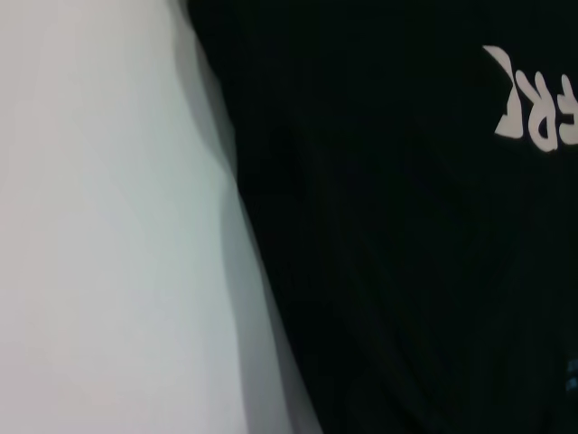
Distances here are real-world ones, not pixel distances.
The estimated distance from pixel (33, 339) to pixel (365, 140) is 15 cm.
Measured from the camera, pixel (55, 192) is 17 cm away.
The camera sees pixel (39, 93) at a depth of 17 cm.
